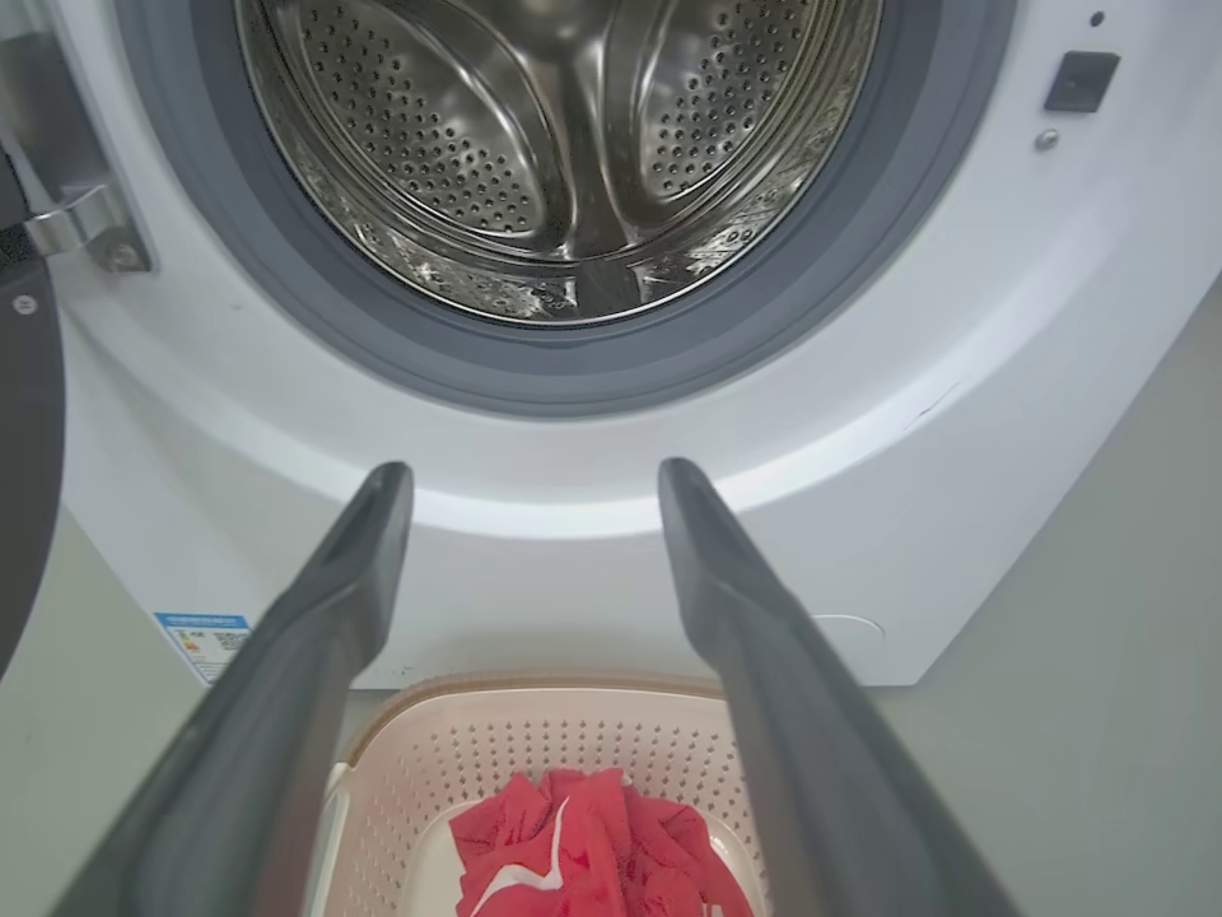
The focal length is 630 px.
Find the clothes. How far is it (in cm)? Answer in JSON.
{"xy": [589, 847], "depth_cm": 34.8}
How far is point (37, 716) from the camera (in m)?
0.546
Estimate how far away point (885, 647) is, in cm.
47.9
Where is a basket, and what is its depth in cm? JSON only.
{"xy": [526, 753], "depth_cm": 45.2}
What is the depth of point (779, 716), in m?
0.062
